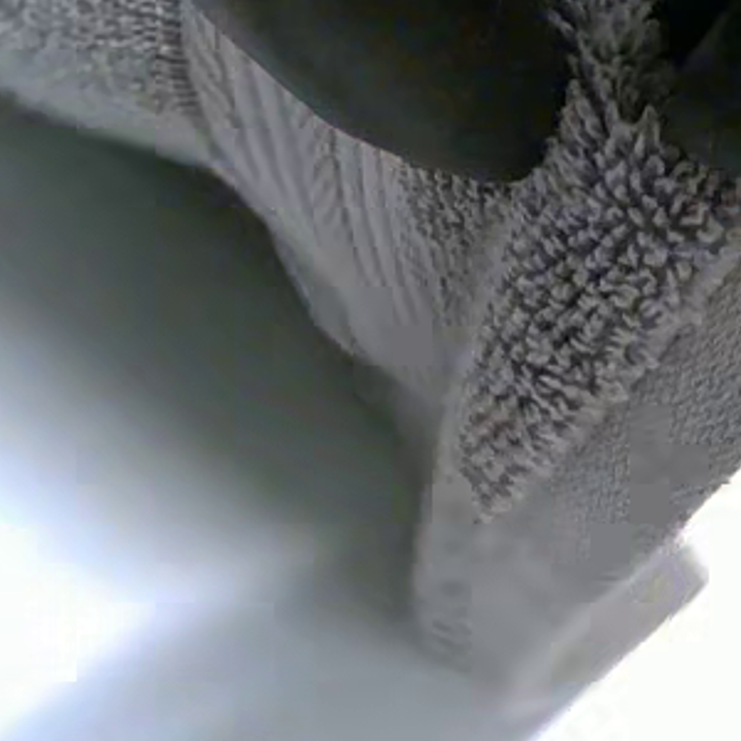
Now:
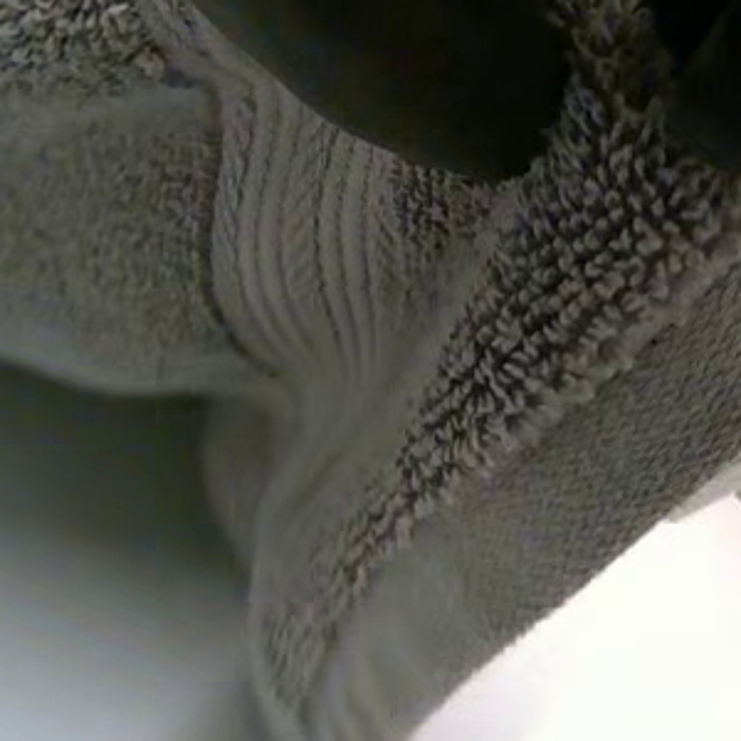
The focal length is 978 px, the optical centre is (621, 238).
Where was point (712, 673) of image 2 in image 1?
out of view
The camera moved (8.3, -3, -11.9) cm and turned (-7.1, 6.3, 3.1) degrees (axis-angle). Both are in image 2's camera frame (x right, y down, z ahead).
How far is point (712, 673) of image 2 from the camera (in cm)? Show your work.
Same point in image 1: out of view, so can't triangulate
Depth by eye ≈ 54.7 cm
